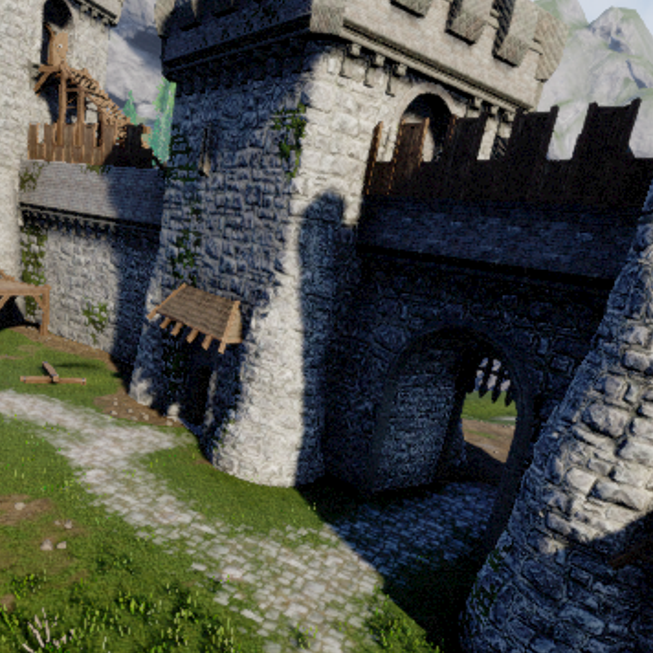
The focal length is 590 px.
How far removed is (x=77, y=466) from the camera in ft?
59.6

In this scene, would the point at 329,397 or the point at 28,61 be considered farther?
the point at 28,61

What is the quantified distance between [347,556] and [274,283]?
9098mm

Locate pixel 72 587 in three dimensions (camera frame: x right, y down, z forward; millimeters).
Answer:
(-5696, 5853, 11895)

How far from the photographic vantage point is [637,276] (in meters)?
11.5

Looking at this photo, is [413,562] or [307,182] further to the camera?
[307,182]

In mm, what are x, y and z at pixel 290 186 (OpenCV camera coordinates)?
(-1249, -4301, 19489)

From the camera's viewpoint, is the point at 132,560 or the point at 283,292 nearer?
the point at 132,560

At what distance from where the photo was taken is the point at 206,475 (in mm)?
18984

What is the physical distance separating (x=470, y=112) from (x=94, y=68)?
2944 cm

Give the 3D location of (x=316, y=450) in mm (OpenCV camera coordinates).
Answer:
(-418, 4588, 21090)

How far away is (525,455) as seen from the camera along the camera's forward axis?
646 inches

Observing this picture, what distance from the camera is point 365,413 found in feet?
68.6

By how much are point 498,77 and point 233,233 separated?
10.8 meters

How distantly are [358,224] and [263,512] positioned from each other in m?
10.2

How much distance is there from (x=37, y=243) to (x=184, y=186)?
17.0 m

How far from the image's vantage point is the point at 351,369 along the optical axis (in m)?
21.6

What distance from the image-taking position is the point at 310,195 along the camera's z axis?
63.8 ft

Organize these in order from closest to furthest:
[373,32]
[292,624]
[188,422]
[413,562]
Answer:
1. [292,624]
2. [413,562]
3. [373,32]
4. [188,422]

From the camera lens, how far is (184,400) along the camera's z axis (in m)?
25.1

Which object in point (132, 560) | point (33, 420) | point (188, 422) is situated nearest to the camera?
point (132, 560)

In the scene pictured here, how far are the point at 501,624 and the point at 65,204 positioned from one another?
104 ft

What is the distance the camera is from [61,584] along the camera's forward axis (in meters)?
11.9
